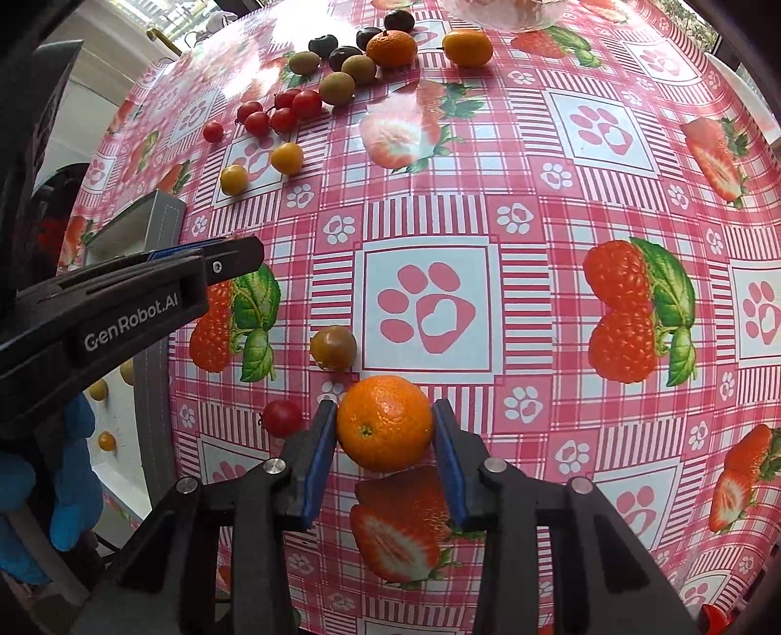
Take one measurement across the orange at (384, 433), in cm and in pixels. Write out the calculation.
Actual size ≈ 3.6 cm
Opposite edges: (384, 375), (384, 471)
Size in the image = 471 - 375 = 96 px
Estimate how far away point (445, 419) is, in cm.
10.2
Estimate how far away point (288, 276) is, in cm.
17.0
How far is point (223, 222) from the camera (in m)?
0.190
